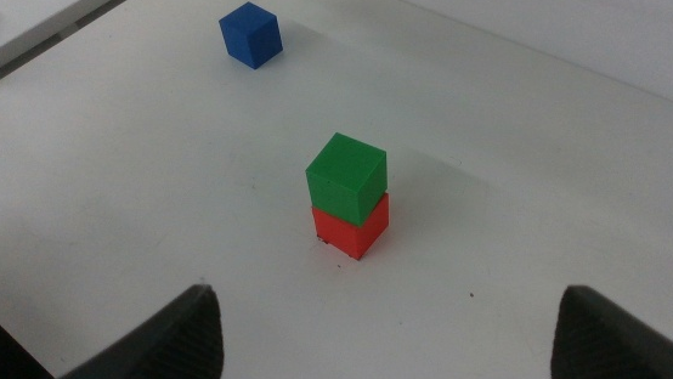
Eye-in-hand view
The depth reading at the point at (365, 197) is 18.0 inches.
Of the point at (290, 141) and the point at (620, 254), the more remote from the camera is the point at (290, 141).
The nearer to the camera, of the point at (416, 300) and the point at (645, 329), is the point at (645, 329).
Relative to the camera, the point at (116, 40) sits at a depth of 28.9 inches.
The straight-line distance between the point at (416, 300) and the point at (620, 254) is 7.7 inches.
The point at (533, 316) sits 18.5 inches from the camera.
